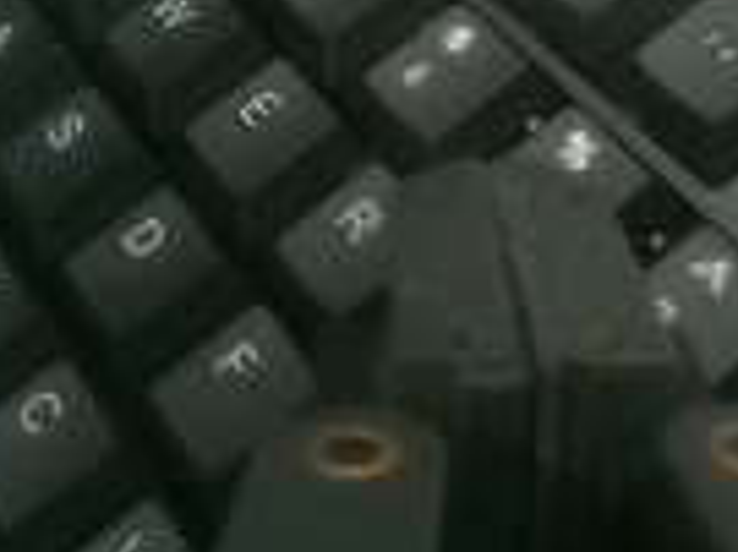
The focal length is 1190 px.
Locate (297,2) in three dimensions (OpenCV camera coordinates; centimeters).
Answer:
(-0.8, -3.2, 13.7)

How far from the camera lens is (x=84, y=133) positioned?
0.137m

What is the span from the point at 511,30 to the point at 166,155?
0.137 ft

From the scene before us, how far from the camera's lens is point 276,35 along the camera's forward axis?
140mm

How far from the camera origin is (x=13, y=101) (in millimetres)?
142

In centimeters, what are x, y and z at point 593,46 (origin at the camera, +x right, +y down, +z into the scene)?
(2.4, -2.5, 12.7)

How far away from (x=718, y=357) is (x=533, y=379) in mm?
40

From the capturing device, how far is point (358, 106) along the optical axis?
0.131 metres

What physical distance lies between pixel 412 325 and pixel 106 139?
6.9cm

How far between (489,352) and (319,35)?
68 mm

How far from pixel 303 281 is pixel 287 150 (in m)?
0.016

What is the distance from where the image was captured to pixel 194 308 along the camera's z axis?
12.4 centimetres

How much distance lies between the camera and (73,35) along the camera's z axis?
146mm

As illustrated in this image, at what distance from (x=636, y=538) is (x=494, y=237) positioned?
2.6cm

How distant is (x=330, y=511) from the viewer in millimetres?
64

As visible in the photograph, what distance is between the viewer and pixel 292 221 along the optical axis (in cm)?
12.6

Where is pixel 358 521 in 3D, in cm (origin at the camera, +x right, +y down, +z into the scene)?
(-0.1, 1.3, 6.3)

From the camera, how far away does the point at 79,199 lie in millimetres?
133
